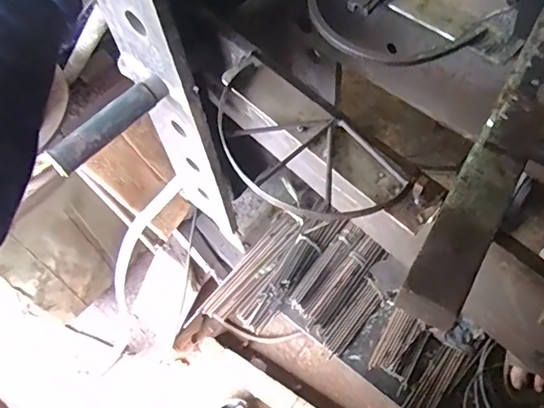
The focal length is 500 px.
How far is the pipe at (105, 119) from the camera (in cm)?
59.9
